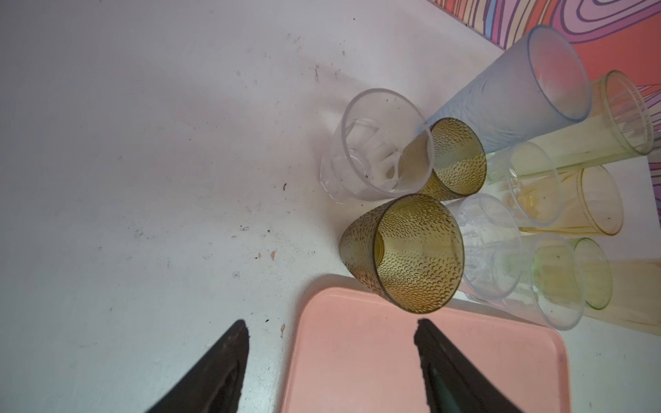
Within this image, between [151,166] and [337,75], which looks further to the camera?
[337,75]

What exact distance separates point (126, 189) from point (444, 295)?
0.262 m

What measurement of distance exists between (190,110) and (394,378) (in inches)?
12.55

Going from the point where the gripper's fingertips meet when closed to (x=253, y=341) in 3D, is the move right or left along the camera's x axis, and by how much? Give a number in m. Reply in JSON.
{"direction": "left", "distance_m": 0.069}

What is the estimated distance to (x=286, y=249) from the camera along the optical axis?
0.742ft

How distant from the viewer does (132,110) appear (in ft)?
0.664

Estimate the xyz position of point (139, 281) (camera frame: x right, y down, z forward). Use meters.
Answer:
(-0.153, 0.058, 0.183)

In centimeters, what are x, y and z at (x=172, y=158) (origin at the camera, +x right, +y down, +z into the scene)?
(-14.3, -3.7, 20.6)

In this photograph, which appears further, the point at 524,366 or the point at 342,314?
the point at 524,366

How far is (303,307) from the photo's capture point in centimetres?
21.2

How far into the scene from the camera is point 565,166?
0.261m

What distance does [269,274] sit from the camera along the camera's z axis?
21.7 cm

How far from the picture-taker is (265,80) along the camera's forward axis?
250 millimetres

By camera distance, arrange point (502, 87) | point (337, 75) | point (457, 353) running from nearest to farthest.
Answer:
point (457, 353)
point (502, 87)
point (337, 75)

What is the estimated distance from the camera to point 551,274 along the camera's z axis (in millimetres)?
265

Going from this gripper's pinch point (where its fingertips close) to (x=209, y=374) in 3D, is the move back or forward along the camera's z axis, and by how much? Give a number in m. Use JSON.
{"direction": "back", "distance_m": 0.024}

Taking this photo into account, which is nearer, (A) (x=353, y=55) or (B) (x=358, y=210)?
(B) (x=358, y=210)

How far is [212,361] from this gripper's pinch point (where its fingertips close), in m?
0.043

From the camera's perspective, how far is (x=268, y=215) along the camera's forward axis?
0.741 ft

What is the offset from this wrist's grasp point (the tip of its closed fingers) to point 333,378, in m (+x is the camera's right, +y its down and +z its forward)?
(0.002, 0.103, 0.123)

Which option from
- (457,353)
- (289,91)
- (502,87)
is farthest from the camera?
(289,91)

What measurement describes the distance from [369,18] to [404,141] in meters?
0.209

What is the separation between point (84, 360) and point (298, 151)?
8.92 inches

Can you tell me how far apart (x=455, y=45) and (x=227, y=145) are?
1.263ft

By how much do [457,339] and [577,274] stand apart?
5.49 inches

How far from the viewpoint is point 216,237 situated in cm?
20.7

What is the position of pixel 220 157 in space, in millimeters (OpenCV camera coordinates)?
(-106, -40, 220)
